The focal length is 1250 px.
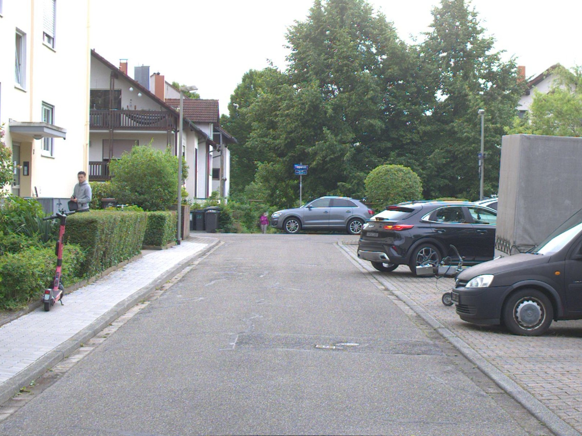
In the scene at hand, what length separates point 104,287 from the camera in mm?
18830

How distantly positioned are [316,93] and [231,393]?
43.9 metres

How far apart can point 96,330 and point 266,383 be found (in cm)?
428

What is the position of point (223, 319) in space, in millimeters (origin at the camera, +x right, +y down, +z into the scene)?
(-818, 1232, 15127)

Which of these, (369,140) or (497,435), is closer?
(497,435)

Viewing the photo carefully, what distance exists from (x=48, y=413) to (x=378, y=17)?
162ft

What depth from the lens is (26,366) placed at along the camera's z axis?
10.7m

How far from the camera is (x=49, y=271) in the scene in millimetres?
15410

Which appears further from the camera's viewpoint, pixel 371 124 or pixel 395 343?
pixel 371 124

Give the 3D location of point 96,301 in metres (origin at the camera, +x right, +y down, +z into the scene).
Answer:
(-2.62, 1.11, 16.80)

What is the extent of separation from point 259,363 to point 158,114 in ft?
189

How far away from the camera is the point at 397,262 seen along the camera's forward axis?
81.0ft

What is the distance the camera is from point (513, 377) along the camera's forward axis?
422 inches

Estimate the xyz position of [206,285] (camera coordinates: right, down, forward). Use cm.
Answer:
(-144, 113, 2112)

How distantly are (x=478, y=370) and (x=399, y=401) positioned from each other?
2.17 metres

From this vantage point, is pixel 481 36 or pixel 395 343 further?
pixel 481 36

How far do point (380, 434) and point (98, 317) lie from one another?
762 cm

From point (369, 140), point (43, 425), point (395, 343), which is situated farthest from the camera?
point (369, 140)

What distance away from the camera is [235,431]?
26.0 ft

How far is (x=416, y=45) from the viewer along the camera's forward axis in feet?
181

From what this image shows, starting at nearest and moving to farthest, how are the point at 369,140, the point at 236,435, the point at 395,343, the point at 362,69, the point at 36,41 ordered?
the point at 236,435
the point at 395,343
the point at 36,41
the point at 362,69
the point at 369,140

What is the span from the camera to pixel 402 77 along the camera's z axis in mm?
57447

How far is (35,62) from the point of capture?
96.5ft
